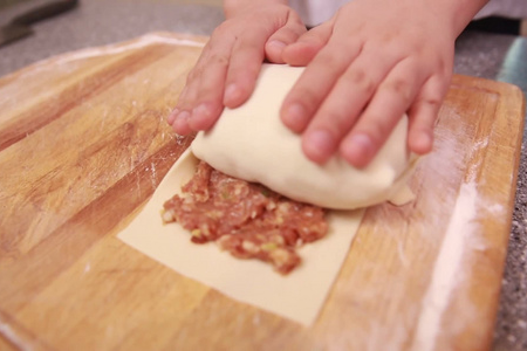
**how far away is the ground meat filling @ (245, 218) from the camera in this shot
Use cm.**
35.3 cm.

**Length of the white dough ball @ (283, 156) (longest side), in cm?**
14.1 cm.

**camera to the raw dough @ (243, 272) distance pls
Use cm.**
33.4 cm.

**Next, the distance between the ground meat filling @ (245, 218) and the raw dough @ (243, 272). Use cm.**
3.9 cm.

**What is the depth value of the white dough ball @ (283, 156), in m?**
0.336 m.

